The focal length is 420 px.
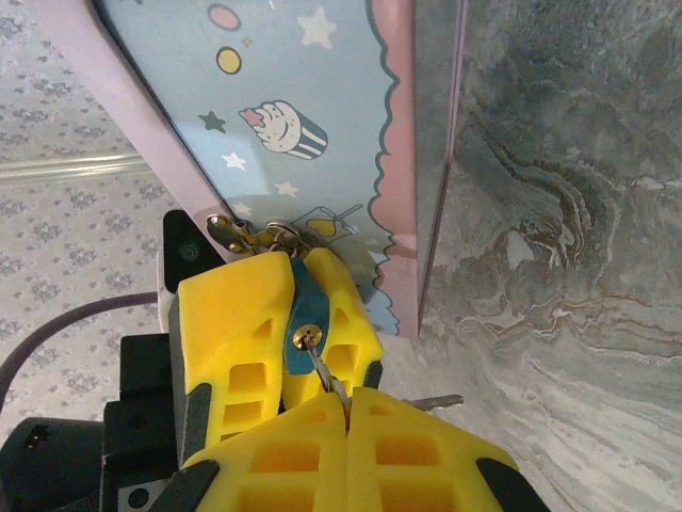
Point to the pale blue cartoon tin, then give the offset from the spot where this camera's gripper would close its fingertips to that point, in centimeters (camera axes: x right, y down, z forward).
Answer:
(289,95), offset (-1.1, -6.6, -1.6)

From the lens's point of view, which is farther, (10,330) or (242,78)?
(10,330)

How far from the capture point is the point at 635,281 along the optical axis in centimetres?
13.0

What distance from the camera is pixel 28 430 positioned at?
18.2cm

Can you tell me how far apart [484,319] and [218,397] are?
17.5 centimetres

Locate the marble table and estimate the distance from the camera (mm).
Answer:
(575, 213), 153 mm

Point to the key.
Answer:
[325,371]

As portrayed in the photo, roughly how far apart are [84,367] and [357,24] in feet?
2.672

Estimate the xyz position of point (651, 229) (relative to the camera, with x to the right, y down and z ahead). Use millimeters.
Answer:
(92, -8, 122)

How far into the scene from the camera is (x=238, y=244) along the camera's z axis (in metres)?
0.128

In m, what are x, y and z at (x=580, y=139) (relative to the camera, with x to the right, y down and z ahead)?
(0.083, -0.041, 0.145)

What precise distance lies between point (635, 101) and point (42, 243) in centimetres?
90.6

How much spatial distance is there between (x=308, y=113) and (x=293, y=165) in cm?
1.6

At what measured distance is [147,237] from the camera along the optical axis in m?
0.782

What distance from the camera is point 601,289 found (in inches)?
5.71

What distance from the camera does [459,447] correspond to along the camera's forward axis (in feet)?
0.219

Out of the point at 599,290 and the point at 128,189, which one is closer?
the point at 599,290

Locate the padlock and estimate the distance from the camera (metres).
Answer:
[310, 302], 0.104 metres

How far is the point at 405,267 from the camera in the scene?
120 millimetres

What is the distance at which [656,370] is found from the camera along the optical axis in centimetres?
12.7

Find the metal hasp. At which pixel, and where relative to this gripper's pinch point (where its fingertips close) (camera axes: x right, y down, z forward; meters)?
(227, 228), offset (-0.035, -0.044, 0.030)

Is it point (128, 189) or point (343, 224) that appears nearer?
point (343, 224)
